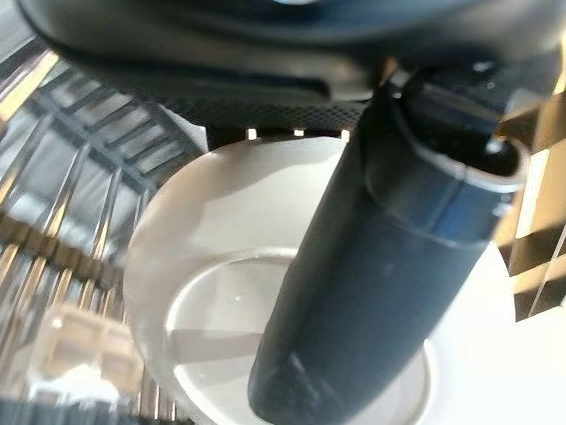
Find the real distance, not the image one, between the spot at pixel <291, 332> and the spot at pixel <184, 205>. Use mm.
Roughly 67 mm
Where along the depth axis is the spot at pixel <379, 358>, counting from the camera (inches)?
Roughly 2.7 in
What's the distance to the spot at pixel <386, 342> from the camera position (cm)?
Roughly 6.6 cm
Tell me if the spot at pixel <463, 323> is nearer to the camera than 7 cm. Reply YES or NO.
NO
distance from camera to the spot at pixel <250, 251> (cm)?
Roughly 11.0 cm
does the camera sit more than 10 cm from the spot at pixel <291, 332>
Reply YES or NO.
NO
